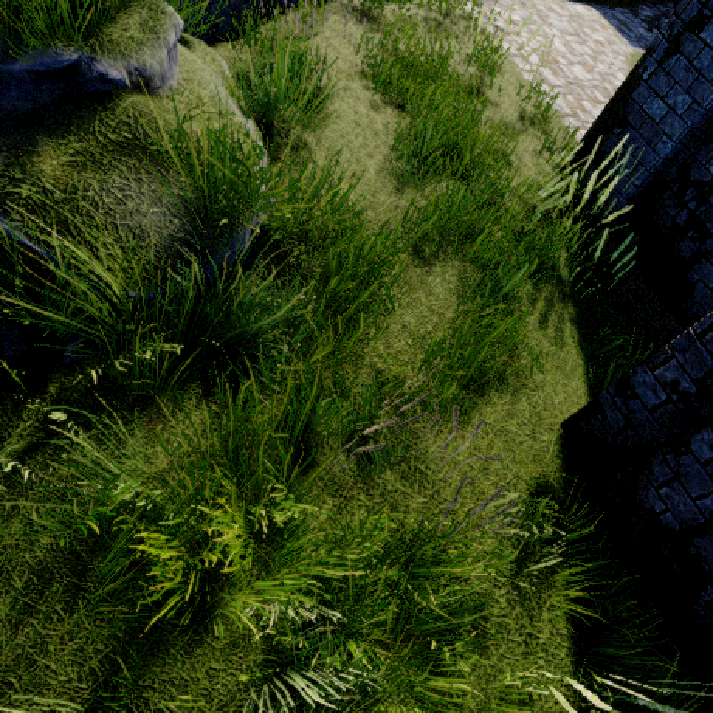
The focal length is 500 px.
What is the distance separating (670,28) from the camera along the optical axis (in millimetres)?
5213

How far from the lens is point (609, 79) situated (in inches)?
386

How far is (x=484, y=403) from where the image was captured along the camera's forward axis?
3631mm

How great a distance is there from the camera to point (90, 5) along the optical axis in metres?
3.75

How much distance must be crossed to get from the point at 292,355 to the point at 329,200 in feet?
5.47

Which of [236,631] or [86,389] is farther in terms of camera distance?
[86,389]

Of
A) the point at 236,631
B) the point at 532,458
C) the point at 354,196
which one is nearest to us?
the point at 236,631

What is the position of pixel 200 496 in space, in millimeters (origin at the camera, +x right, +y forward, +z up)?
(-804, 2633, -748)

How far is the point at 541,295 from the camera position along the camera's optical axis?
4.98m

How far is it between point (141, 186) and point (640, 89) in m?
5.32

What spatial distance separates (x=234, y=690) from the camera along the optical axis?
2.31 meters

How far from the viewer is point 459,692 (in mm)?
2325

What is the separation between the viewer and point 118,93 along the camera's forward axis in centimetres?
359

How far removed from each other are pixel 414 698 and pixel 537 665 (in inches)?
32.0

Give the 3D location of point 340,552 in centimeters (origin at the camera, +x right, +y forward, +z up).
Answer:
(-9, 282, -116)

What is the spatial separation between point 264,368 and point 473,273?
8.11 feet

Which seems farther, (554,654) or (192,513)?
(554,654)

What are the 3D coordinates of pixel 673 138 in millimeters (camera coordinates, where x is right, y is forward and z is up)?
(3452, 5326, 2338)

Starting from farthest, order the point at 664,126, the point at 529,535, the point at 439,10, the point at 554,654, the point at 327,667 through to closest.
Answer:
the point at 439,10 > the point at 664,126 > the point at 529,535 > the point at 554,654 > the point at 327,667

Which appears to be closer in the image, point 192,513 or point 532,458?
point 192,513

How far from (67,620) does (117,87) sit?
10.5 feet

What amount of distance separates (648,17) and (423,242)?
15558mm

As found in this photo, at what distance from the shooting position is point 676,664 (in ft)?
8.93
